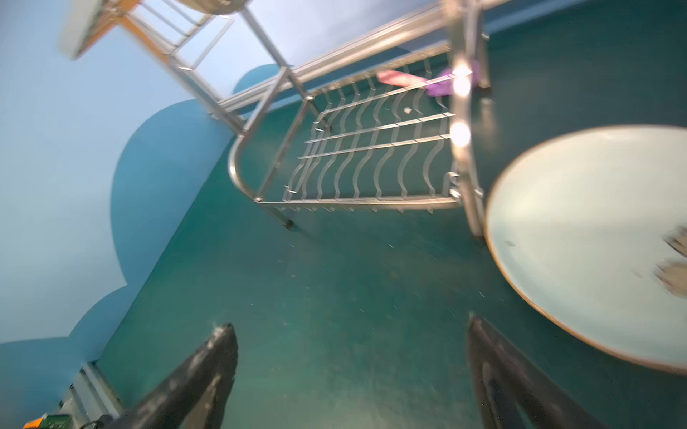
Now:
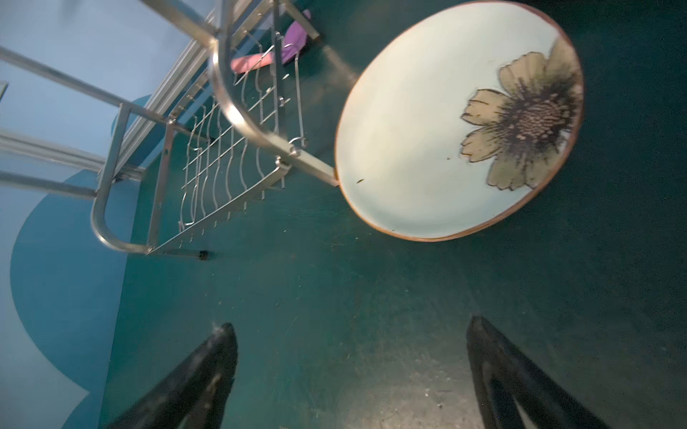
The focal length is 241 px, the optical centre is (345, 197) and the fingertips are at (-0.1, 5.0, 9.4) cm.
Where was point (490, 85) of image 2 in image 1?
out of view
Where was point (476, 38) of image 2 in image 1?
out of view
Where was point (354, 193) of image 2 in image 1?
[503, 254]
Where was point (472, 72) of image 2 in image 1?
out of view
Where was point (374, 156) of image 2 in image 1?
[537, 229]
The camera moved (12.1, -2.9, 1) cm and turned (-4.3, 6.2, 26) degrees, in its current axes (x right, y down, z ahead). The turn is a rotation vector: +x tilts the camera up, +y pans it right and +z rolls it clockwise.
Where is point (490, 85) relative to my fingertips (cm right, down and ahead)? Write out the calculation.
Match in image 1: out of view, so can't triangulate
Depth: about 19.6 cm
Right of the camera: about 11.7 cm
Down from the camera: about -8.5 cm
Offset = (right, down, depth) - fingertips = (11.7, -8.5, 19.6) - (-0.1, 5.0, 9.4) = (11.8, -13.5, 10.2) cm
Would the fingertips close on that exact spot? no
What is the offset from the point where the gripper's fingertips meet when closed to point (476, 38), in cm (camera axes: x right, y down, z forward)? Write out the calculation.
Match in image 1: out of view, so can't triangulate
Depth: about 20.8 cm
Right of the camera: about 11.2 cm
Down from the camera: about -12.8 cm
Offset = (right, down, depth) - fingertips = (11.2, -12.8, 20.8) - (-0.1, 5.0, 9.4) = (11.3, -17.8, 11.4) cm
Would the fingertips close on that exact spot? no
